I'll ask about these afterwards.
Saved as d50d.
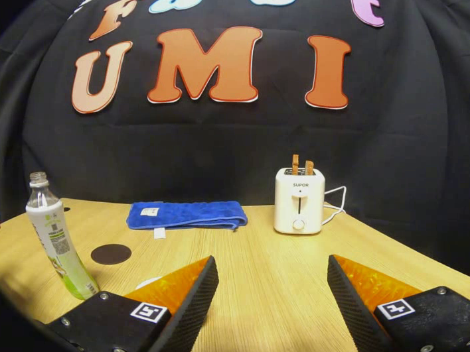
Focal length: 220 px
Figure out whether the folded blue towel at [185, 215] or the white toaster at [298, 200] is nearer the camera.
Closer: the white toaster
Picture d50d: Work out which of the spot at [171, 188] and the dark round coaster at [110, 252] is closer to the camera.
Closer: the dark round coaster at [110, 252]
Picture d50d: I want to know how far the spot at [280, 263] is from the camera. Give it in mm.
About 388 mm.
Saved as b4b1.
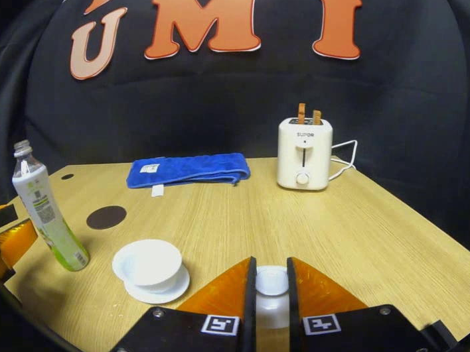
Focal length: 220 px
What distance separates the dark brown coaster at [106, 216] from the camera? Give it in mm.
Roughly 412 mm.
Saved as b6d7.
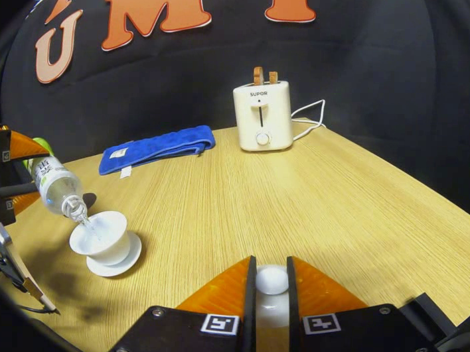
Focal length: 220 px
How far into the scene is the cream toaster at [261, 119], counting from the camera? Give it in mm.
About 480 mm.
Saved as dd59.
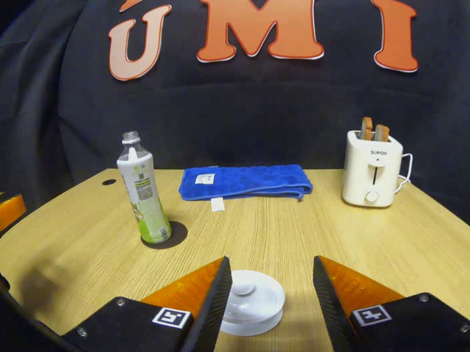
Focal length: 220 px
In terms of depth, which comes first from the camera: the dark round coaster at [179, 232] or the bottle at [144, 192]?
the bottle
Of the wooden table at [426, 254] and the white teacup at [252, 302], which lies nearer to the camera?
The white teacup, I think.
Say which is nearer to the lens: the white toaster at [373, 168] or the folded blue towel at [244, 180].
That would be the white toaster.
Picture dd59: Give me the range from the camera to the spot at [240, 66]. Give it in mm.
Roughly 579 mm.
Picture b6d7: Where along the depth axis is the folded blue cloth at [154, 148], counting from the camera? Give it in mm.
About 602 mm.
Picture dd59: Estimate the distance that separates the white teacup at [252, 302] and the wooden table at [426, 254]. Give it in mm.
Around 330 mm, point to point.
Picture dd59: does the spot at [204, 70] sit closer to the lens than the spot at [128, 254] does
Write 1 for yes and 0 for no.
0
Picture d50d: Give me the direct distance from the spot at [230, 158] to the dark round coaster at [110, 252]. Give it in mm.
Close to 518 mm.
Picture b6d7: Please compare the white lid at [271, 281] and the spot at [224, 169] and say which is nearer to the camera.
It looks like the white lid at [271, 281] is nearer.
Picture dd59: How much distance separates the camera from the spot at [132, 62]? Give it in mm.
Maybe 623 mm.
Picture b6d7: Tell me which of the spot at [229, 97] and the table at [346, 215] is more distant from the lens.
The spot at [229, 97] is further.
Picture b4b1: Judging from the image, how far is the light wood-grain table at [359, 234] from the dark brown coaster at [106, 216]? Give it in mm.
approx 521 mm
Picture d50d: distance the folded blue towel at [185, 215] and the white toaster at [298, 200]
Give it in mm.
Estimated: 339 mm.
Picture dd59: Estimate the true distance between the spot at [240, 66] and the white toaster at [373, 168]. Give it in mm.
Somewhere around 508 mm.
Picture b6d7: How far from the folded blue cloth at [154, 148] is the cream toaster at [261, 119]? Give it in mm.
333 mm
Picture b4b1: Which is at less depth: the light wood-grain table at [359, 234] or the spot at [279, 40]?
Closer: the light wood-grain table at [359, 234]
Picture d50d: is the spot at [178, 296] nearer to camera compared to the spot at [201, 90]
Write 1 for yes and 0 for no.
1
